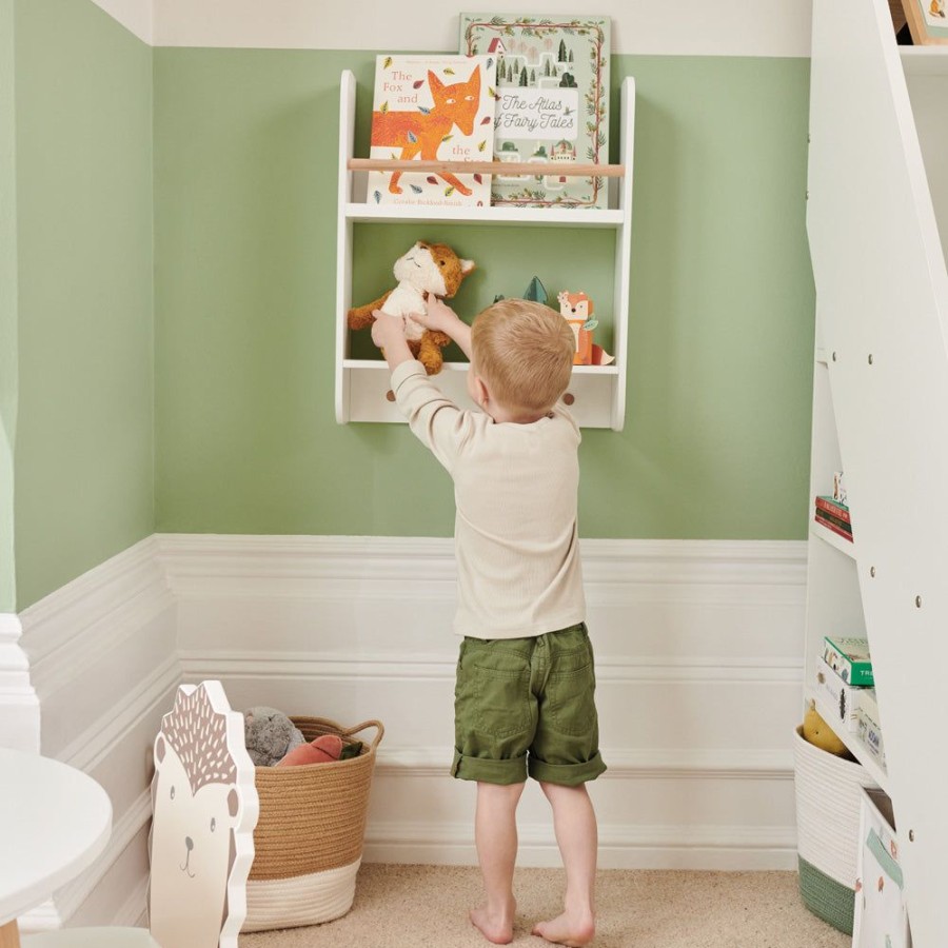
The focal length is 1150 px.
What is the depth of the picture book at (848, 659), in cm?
219.9
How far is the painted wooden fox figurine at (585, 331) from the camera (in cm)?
231.1
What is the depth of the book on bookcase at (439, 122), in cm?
231.1
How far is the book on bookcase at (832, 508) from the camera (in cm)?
227.9
